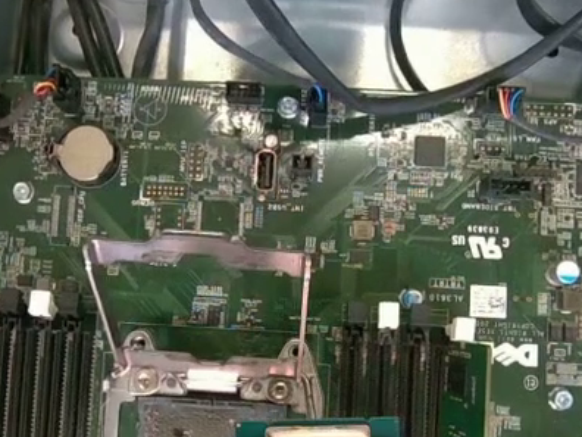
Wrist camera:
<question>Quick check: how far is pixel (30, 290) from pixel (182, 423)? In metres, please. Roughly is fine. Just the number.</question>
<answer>0.07</answer>
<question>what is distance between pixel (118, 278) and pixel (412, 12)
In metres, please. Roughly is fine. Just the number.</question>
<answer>0.15</answer>
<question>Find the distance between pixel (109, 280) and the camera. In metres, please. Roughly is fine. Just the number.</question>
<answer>0.21</answer>
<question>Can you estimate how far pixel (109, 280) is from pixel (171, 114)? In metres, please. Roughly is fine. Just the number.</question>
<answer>0.06</answer>
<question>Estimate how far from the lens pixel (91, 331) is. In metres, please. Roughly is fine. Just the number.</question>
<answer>0.20</answer>
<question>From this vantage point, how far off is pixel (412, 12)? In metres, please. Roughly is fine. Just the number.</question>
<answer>0.24</answer>
